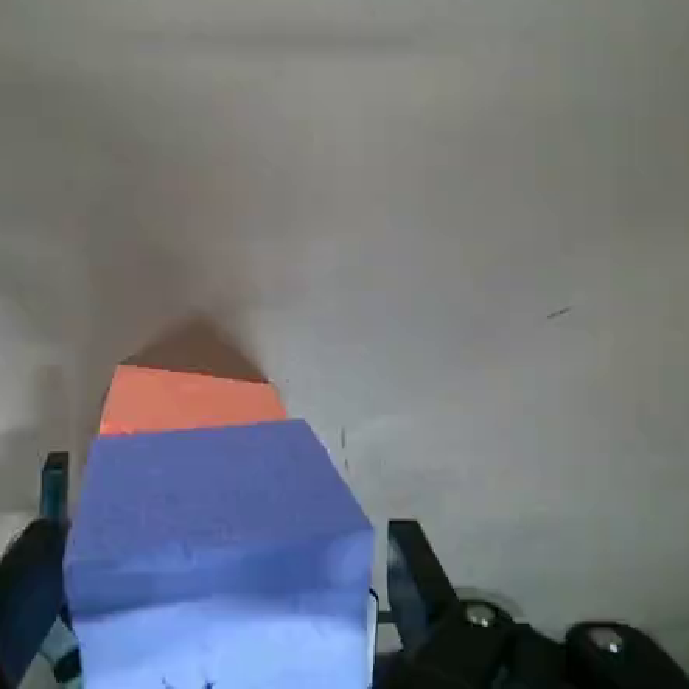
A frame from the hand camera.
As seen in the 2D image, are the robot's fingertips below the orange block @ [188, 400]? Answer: yes
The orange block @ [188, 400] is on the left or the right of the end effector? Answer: left
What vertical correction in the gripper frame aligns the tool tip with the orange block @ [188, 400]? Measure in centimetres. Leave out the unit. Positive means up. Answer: 2.2
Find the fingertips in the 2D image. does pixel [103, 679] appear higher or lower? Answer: lower
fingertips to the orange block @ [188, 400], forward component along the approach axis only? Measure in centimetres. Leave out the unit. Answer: 4.8
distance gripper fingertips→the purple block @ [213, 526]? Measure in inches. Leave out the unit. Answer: 1.6
